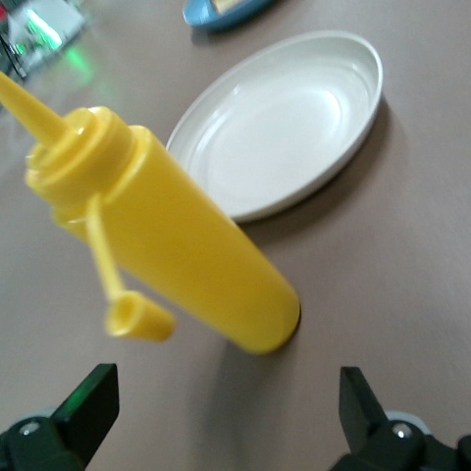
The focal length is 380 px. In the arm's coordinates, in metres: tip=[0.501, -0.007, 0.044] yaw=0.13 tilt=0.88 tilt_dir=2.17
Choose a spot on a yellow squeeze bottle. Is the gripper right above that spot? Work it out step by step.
Yellow squeeze bottle: at (177, 245)
Where the gripper would land: (281, 399)
Gap right in the image ≈ 0.008 m (measured parallel to the ground, though from here the point appears left of the landing spot)
Gap up in the image ≈ 0.033 m
Image right, in the arm's axes = (cos(yaw), sin(yaw)) = (cos(0.13), sin(0.13)) = (0.992, 0.130)
Image up, in the arm's axes = (-sin(yaw), cos(yaw)) = (-0.130, 0.992)
Move = gap right · image right + gap up · image up = 0.008 · (0.992, 0.130) + 0.033 · (-0.130, 0.992) = (0.004, 0.034) m
New position = tip + move = (0.501, -0.007) + (0.004, 0.034) = (0.505, 0.027) m
Distance to move = √(0.004² + 0.034²) = 0.034 m
Lined up (within 0.02 m)? 0.034 ≥ 0.02, so no
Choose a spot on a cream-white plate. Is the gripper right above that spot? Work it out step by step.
Cream-white plate: at (285, 128)
Where the gripper would land: (281, 399)
Gap right in the image ≈ 0.018 m
Gap up in the image ≈ 0.210 m
Image right, in the arm's axes = (cos(yaw), sin(yaw)) = (cos(0.13), sin(0.13)) = (0.992, 0.130)
Image up, in the arm's axes = (-sin(yaw), cos(yaw)) = (-0.130, 0.992)
Move = gap right · image right + gap up · image up = 0.018 · (0.992, 0.130) + 0.210 · (-0.130, 0.992) = (-0.009, 0.211) m
New position = tip + move = (0.501, -0.007) + (-0.009, 0.211) = (0.492, 0.204) m
Distance to move = √((-0.009)² + 0.211²) = 0.211 m
Lined up (within 0.02 m)? 0.211 ≥ 0.02, so no
